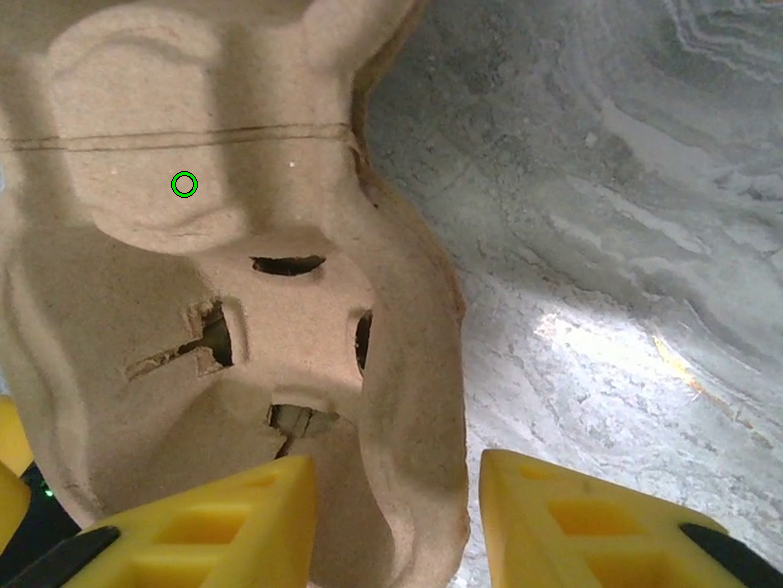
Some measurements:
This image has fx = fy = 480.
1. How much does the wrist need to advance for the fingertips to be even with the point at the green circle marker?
around 12 mm
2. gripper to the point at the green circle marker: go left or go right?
left
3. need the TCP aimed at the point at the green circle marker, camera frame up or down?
up
